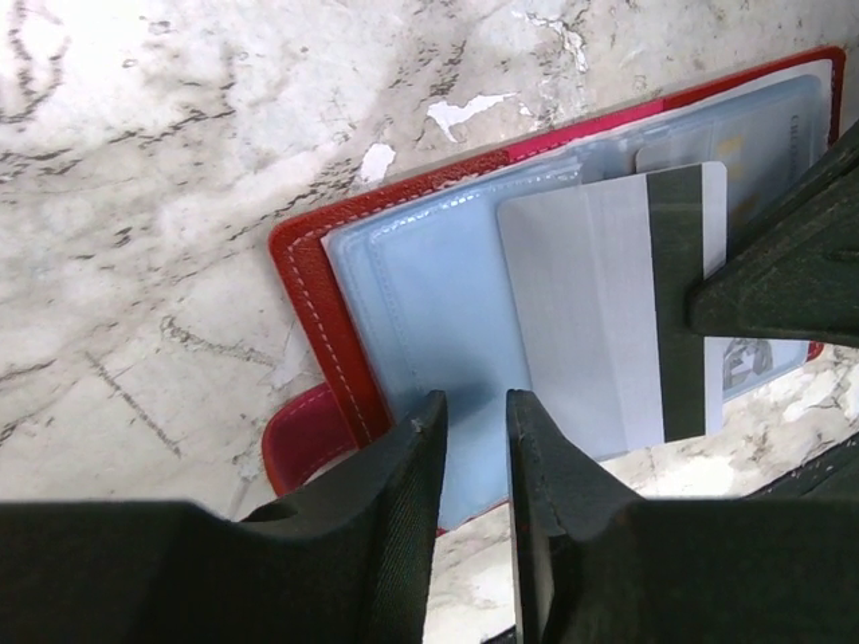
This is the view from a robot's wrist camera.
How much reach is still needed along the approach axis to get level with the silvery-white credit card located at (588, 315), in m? Approx. 0.019 meters
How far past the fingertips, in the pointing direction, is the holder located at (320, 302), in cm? Approx. 0.8 centimeters
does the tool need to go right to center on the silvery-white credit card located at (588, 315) Yes
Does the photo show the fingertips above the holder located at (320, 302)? No
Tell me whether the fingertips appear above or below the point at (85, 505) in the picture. Above
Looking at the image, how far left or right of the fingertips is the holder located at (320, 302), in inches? Left: 1.4 inches
